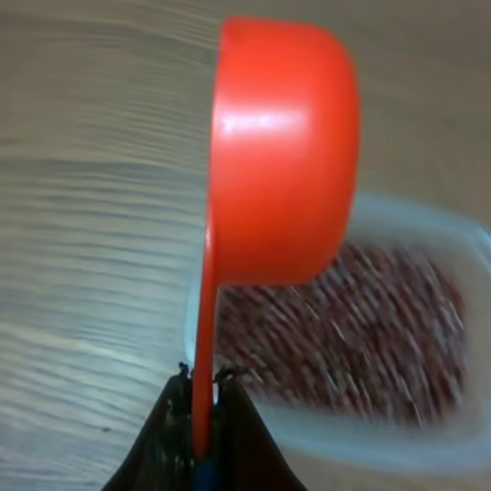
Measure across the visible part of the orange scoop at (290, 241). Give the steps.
Real size ≈ 2.9 cm
Opposite edges: (206, 235), (338, 245)
Size in pixels = √((338 − 206)² + (245 − 235)²) = 132 px
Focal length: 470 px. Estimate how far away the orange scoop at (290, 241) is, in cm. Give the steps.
Distance from the camera = focal length × real size ÷ size in pixels = 470 × 2.9 ÷ 132 = 10.3 cm
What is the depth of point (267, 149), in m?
0.095
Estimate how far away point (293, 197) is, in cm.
9.6
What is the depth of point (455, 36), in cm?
33.9
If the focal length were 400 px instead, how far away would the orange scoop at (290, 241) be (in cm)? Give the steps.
Distance from the camera = focal length × real size ÷ size in pixels = 400 × 2.9 ÷ 132 = 8.8 cm
